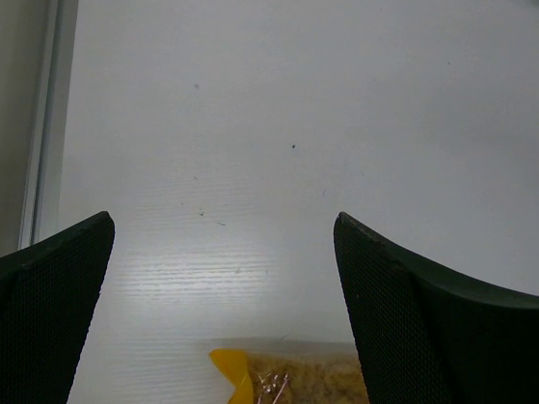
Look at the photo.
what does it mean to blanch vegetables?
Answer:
boil them briefly, then cool in ice water
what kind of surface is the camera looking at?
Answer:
it's a plain, smooth, whitish-grey surface with a few small specks on it.
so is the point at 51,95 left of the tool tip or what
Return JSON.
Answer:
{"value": true}
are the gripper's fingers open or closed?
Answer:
open, with a wide gap
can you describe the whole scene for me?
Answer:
two dark, textured gripper fingers reach in from the left and right over a pale, mostly bare surface. at the bottom there's part of a shiny packet with a yellow end and brownish contents, partly hidden by the right finger. a raised edge or strip runs down the left side.
